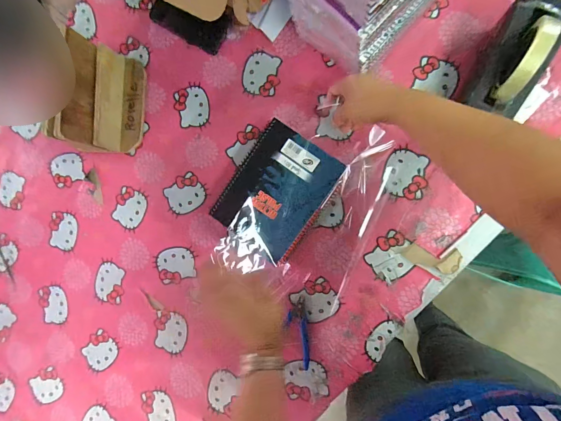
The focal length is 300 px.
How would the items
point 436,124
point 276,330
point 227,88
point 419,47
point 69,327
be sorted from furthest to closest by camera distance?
point 69,327
point 227,88
point 419,47
point 276,330
point 436,124

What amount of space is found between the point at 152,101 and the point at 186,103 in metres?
0.07

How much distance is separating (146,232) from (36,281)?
11.25 inches

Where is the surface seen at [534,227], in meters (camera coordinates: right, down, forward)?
(0.217, 0.014, 0.260)

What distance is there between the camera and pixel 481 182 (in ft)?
1.00

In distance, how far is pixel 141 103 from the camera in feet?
1.99

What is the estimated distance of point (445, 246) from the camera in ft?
1.64

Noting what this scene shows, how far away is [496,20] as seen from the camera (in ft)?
1.54

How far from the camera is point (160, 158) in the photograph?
60.4 centimetres

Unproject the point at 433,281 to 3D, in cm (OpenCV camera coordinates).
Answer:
(25.2, 11.7, 50.2)

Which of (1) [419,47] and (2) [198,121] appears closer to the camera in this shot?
(1) [419,47]

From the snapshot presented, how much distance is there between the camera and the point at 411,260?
1.673ft

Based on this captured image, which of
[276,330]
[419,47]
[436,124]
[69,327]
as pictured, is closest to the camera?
[436,124]

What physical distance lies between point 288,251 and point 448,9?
18.75 inches

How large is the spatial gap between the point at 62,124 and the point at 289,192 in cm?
40.1

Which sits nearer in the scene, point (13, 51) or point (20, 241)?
point (20, 241)

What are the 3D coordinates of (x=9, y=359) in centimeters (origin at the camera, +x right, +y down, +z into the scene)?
(-59.2, 32.5, 66.5)

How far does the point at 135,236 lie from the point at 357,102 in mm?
492

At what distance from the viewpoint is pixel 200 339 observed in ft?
1.93

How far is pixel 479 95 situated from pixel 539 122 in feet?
0.42

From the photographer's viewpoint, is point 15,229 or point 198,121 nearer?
point 198,121

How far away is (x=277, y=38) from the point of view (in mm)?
554

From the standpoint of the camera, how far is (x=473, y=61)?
481 mm
